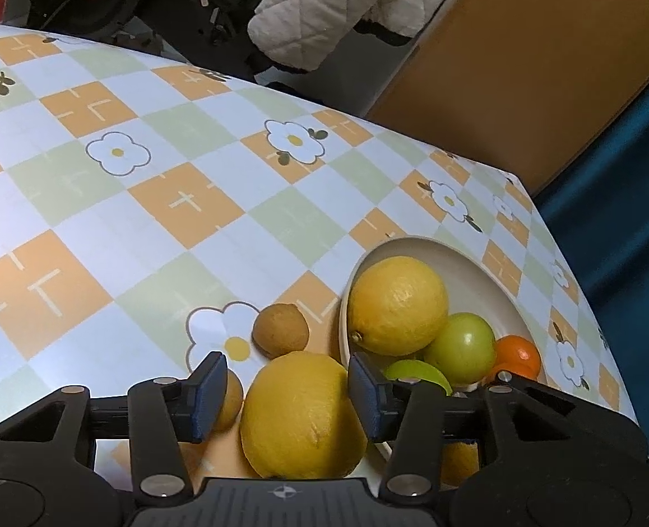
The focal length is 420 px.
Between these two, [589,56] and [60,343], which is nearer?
[60,343]

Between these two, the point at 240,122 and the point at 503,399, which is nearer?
the point at 503,399

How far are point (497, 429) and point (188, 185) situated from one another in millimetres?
235

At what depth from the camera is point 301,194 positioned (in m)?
0.311

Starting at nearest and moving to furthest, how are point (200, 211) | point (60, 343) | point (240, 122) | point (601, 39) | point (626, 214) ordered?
1. point (60, 343)
2. point (200, 211)
3. point (240, 122)
4. point (601, 39)
5. point (626, 214)

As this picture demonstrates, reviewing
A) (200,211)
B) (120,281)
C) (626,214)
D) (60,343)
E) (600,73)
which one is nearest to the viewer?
(60,343)

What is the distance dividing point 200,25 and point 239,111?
2.341 feet

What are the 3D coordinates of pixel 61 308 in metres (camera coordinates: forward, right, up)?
(0.171, -0.124, -0.022)

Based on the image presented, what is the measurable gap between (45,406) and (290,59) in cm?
74.6

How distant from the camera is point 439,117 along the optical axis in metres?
0.623

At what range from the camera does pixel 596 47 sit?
0.468 meters

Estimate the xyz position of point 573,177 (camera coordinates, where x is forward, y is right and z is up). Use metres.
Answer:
(0.612, 0.426, 0.143)

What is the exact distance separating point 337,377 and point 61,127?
0.765 feet

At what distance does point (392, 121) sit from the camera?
64.8 cm

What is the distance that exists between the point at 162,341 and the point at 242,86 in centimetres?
27.0

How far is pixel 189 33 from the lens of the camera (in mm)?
883

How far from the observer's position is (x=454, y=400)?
10.2cm

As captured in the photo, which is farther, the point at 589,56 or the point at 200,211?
the point at 589,56

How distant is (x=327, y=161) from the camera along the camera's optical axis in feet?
1.167

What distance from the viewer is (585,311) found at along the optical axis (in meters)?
0.486

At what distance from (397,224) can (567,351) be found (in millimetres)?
245

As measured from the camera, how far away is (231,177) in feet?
0.928

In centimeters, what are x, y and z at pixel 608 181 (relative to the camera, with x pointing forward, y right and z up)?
(56.8, 47.3, 13.3)
